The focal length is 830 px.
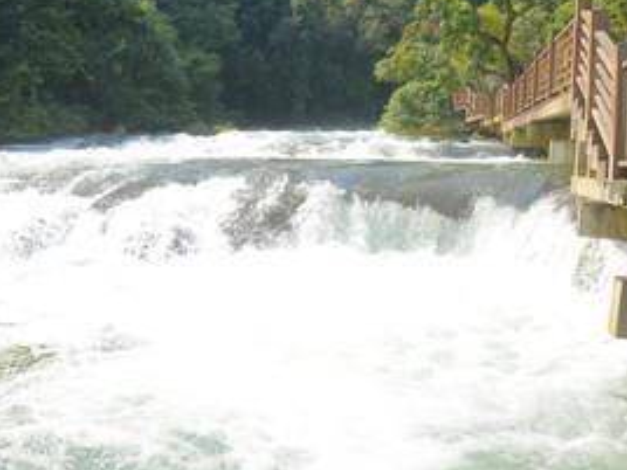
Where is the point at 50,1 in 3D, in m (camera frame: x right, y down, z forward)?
(-8.81, -7.90, 26.76)

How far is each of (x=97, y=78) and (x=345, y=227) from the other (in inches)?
805

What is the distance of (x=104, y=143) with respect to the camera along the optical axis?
25.3m

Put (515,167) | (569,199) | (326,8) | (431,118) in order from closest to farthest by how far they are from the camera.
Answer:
(569,199), (515,167), (431,118), (326,8)

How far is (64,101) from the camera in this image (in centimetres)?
2844

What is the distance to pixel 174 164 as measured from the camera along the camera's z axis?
14650 millimetres

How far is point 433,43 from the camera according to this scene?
2953cm

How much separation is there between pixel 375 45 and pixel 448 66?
73.8 ft

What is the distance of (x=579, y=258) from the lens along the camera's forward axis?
9.35 meters

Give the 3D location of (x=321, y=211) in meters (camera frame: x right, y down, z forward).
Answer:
(0.08, -0.32, 11.25)

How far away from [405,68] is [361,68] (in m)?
21.7

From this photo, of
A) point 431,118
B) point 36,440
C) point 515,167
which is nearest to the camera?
point 36,440

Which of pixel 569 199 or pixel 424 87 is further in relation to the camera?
pixel 424 87

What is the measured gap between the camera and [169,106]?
32.5 meters

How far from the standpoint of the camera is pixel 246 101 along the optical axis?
45573mm

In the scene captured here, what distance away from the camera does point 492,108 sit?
66.3 feet

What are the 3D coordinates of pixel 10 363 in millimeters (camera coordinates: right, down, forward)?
(-2592, 1111, 6857)

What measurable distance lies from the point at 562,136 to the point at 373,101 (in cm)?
3678

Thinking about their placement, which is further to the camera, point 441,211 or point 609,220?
point 441,211

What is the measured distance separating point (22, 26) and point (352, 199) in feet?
62.3

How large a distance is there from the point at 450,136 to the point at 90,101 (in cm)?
1274

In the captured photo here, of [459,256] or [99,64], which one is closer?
[459,256]

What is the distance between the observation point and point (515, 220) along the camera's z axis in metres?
10.3
